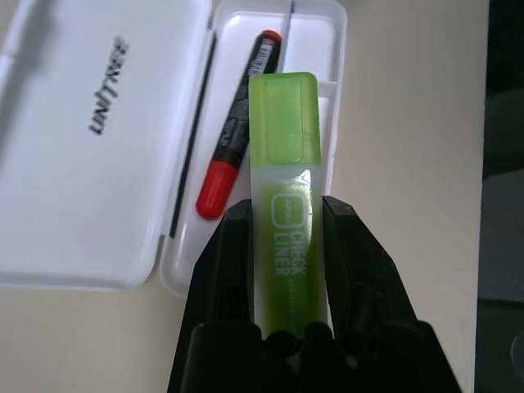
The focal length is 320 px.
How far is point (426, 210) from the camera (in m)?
0.18
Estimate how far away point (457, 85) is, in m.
0.20
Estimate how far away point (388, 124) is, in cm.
19.9
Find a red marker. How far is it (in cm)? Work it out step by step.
Position in the image: (224, 167)
Edge pixels: (206, 218), (273, 31)
Size in the image = √((273 − 206)² + (218 − 31)²) = 199 px
True size ≈ 12.5 cm
Distance = focal length × true size ÷ size in the image = 320 × 12.5 ÷ 199 = 20.1 cm
